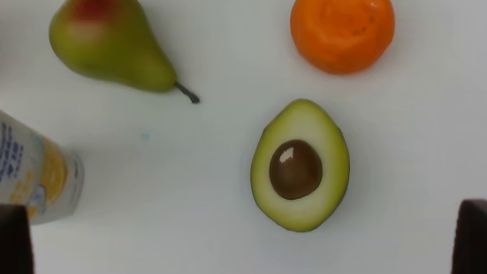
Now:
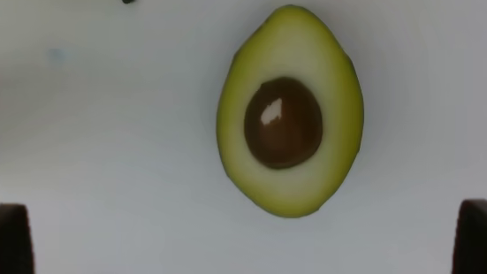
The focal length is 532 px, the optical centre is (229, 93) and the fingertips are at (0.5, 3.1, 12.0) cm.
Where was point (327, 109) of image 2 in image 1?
[325, 159]
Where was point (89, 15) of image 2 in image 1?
[169, 111]
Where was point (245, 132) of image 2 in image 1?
[269, 175]
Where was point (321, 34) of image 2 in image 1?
[320, 114]
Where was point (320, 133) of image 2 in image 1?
[320, 174]
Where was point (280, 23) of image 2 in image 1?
[293, 108]
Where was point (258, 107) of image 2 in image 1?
[278, 155]
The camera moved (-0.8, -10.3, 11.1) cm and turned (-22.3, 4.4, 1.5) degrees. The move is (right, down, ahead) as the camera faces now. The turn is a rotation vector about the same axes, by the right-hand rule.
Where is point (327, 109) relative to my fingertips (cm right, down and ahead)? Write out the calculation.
In image 1: (325, 159)
Lens distortion: small
Without the rotation = (325, 159) rotated by (22.3, -4.4, -1.5) degrees = (284, -54)
Disparity in y = -54 − 109 = -163 px
Pixels from centre = -54 − 93 = -147 px
Depth = (focal length × move down − pixels from centre × move ahead) / disparity = (532 × (-10.3) − (-147) × 11.1) / (-163) = (-5479.6 − (-1631.7)) / (-163) = -3847.9 / (-163) = 23.6 cm
Right of the camera = (x − centre x) × depth / focal length = (327 − 229) × 23.6 / 532 = 4.3 cm
Down from the camera = (y − centre y) × depth / focal length = (109 − 93) × 23.6 / 532 = 0.7 cm
From the fingertips = (right, down, depth) − fingertips = (4.3, 0.7, 23.6) − (0.5, 3.1, 12.0) = (3.8, -2.4, 11.6) cm
Between the fingers? no
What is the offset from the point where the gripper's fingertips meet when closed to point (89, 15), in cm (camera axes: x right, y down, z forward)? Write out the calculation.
In image 1: (169, 111)
Lens distortion: small
Without the rotation = (169, 111) rotated by (22.3, -4.4, -1.5) degrees = (119, -103)
Disparity in y = -103 − 15 = -118 px
Pixels from centre = -103 − 93 = -196 px
Depth = (focal length × move down − pixels from centre × move ahead) / disparity = (532 × (-10.3) − (-196) × 11.1) / (-118) = (-5479.6 − (-2175.6)) / (-118) = -3304 / (-118) = 28.0 cm
Right of the camera = (x − centre x) × depth / focal length = (89 − 229) × 28.0 / 532 = -7.4 cm
Down from the camera = (y − centre y) × depth / focal length = (15 − 93) × 28.0 / 532 = -4.1 cm
From the fingertips = (right, down, depth) − fingertips = (-7.4, -4.1, 28.0) − (0.5, 3.1, 12.0) = (-7.9, -7.2, 16.0) cm
Between the fingers? no
